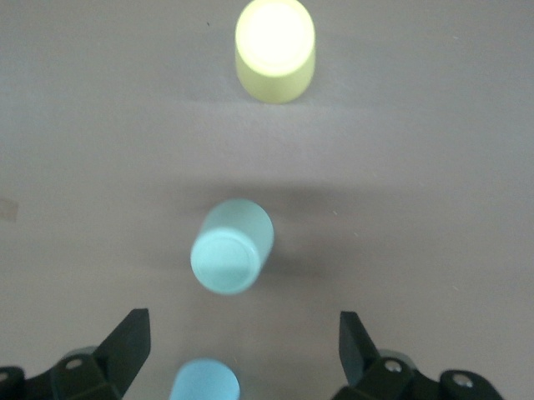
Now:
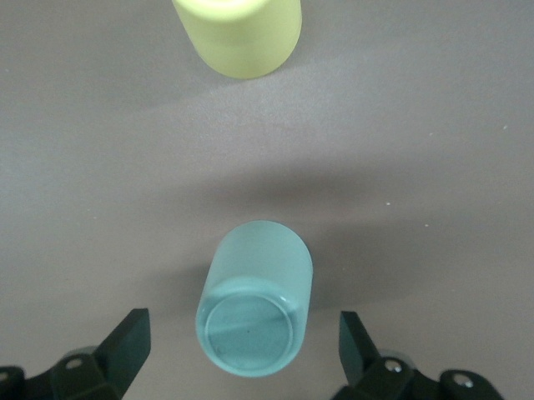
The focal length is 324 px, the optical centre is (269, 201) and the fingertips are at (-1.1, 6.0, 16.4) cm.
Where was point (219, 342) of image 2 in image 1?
[204, 264]
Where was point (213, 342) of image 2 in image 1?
[200, 263]
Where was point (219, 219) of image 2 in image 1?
[215, 195]
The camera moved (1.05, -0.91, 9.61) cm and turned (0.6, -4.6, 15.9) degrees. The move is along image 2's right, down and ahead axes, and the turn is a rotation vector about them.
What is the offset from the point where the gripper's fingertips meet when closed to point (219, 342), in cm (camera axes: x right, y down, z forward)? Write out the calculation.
Same point in image 1: (204, 264)
Lens distortion: small
Corrected for the turn = (204, 264) rotated by (-0.6, 4.6, -15.9) degrees = (250, 279)
Disparity in y = 279 − 342 = -63 px
Pixels from centre = 279 − 201 = 78 px
Depth = (focal length × move down − pixels from centre × move ahead) ÷ disparity = (324 × (-0.91) − 78 × 9.61) ÷ (-63) = (-294.84 − 749.58) ÷ (-63) = -1044.42 ÷ (-63) = 16.6 cm
Right of the camera = (x − centre x) × depth ÷ focal length = (219 − 269) × 16.6 ÷ 324 = -2.6 cm
Down from the camera = (y − centre y) × depth ÷ focal length = (342 − 201) × 16.6 ÷ 324 = 7.2 cm
Offset = (right, down, depth) − fingertips = (-2.6, 7.2, 16.6) − (-1.1, 6.0, 16.4) = (-1.5, 1.2, 0.2) cm
Would the fingertips close on that exact spot? maybe
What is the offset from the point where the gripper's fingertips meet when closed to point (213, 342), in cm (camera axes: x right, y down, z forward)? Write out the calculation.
Same point in image 1: (200, 263)
Lens distortion: small
Corrected for the turn = (200, 263) rotated by (-0.6, 4.6, -15.9) degrees = (246, 279)
Disparity in y = 279 − 342 = -63 px
Pixels from centre = 279 − 201 = 78 px
Depth = (focal length × move down − pixels from centre × move ahead) ÷ disparity = (324 × (-0.91) − 78 × 9.61) ÷ (-63) = (-294.84 − 749.58) ÷ (-63) = -1044.42 ÷ (-63) = 16.6 cm
Right of the camera = (x − centre x) × depth ÷ focal length = (213 − 269) × 16.6 ÷ 324 = -2.9 cm
Down from the camera = (y − centre y) × depth ÷ focal length = (342 − 201) × 16.6 ÷ 324 = 7.2 cm
Offset = (right, down, depth) − fingertips = (-2.9, 7.2, 16.6) − (-1.1, 6.0, 16.4) = (-1.8, 1.2, 0.2) cm
Would the fingertips close on that exact spot? maybe
